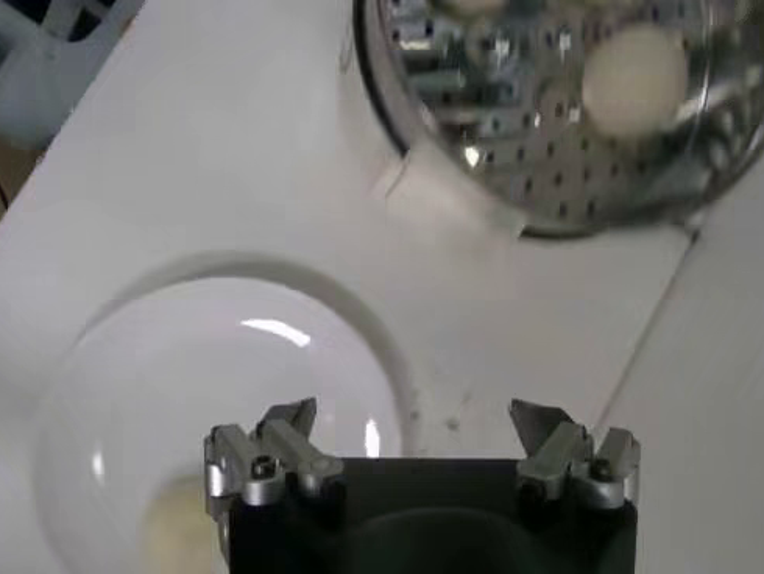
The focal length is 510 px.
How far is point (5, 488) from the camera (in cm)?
43.3
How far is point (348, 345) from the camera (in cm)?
47.1
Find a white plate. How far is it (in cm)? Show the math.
Location: (220, 347)
Endpoints: (33, 481), (359, 336)
Size in the image = √((359 − 33)² + (481 − 336)²) = 357 px
True size ≈ 29.6 cm
Distance = focal length × true size ÷ size in the image = 510 × 29.6 ÷ 357 = 42.3 cm
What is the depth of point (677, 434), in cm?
47.8
